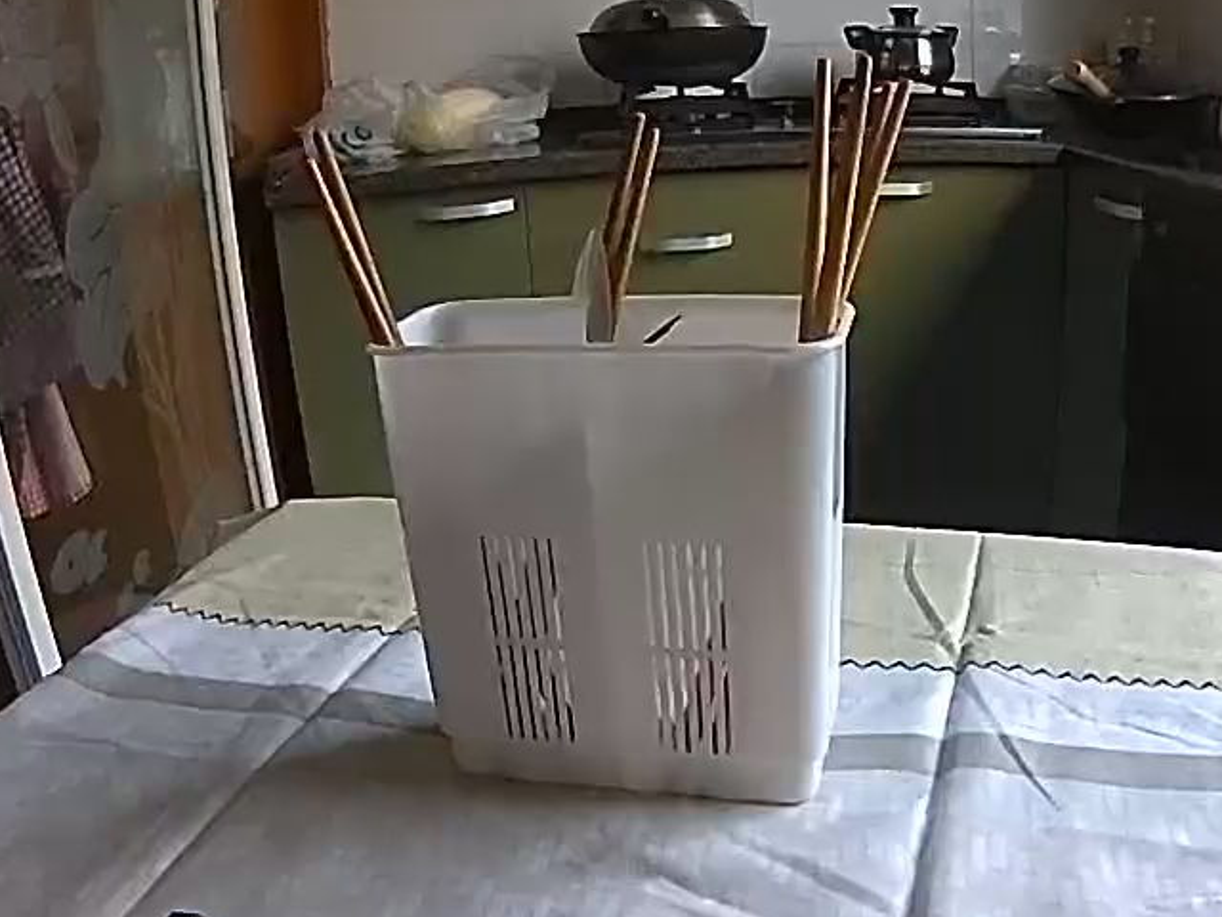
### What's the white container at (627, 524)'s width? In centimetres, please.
approx. 13.8 centimetres

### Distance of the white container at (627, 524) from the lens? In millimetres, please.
approx. 351 millimetres

